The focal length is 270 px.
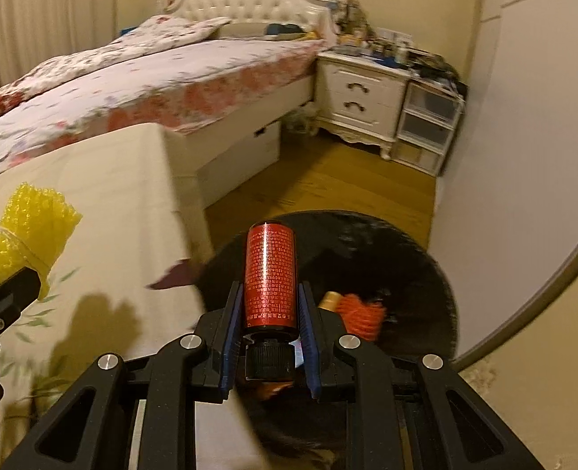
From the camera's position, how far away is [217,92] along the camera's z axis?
812 millimetres

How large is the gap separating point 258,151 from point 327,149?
50.6 cm

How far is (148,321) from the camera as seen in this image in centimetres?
15.1

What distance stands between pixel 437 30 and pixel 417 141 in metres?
0.793

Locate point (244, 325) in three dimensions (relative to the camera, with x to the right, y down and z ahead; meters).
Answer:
(-0.017, 0.036, 0.103)

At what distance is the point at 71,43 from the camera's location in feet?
4.947

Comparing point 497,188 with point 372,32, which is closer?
point 497,188

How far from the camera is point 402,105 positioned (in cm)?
131.4

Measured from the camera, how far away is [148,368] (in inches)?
2.64

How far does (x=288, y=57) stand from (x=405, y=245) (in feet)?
3.810

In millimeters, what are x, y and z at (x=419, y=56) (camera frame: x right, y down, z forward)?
(796, -1038, 1232)

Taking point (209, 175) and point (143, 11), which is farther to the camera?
point (143, 11)

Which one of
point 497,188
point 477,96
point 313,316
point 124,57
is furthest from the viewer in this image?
point 124,57

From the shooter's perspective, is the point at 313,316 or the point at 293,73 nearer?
the point at 313,316

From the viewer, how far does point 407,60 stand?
1.237 metres

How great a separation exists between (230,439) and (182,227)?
165 millimetres

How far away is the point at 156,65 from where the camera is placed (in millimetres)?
803

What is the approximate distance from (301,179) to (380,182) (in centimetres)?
42.4

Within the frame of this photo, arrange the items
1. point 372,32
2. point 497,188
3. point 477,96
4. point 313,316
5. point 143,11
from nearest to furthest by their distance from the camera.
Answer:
point 313,316 → point 497,188 → point 477,96 → point 372,32 → point 143,11

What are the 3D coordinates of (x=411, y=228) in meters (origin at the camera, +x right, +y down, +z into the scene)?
(0.554, -0.027, 1.155)

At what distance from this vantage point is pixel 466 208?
0.720 meters

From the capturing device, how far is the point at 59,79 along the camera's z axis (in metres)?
0.748

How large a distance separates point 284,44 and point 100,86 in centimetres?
99.2
